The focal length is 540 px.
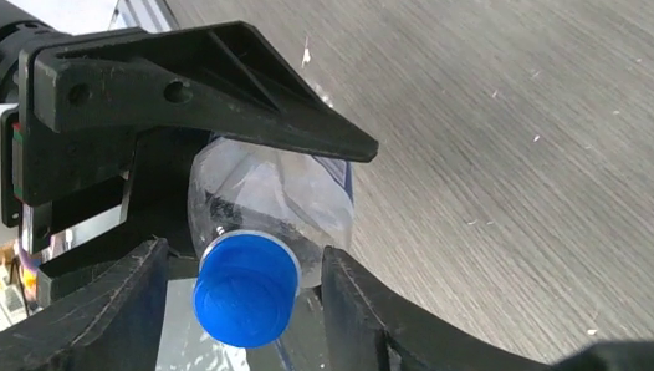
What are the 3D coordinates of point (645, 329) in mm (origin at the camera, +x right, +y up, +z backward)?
(134, -61, -246)

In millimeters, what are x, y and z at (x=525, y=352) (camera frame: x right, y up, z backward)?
(98, -84, -283)

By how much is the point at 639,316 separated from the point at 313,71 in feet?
0.862

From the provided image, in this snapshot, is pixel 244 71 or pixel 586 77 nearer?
pixel 244 71

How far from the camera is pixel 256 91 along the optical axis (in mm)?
204

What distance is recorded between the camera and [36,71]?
151mm

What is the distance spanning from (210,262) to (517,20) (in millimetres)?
223

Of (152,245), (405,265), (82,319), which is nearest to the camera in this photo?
(82,319)

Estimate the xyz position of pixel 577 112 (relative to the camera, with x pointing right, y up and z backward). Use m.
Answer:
(0.117, 0.034, -0.273)

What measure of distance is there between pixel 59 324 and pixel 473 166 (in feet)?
0.863

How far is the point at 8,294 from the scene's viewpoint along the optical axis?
2544mm

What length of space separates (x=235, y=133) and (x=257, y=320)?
68 millimetres

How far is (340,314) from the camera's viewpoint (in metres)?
0.111

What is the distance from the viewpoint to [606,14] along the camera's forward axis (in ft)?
0.875

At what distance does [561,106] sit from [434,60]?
8.3 cm

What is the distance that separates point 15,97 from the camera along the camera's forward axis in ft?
0.665

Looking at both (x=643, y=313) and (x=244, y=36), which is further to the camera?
(x=643, y=313)

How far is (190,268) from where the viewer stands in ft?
0.721

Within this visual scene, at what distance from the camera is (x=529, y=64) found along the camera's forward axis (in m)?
0.292

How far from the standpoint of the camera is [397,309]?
0.097 metres

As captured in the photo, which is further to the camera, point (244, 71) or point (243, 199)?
point (244, 71)

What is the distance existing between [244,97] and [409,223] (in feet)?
0.553

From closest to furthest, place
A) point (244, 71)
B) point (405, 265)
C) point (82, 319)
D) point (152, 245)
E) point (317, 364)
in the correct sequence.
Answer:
point (82, 319) → point (152, 245) → point (244, 71) → point (405, 265) → point (317, 364)
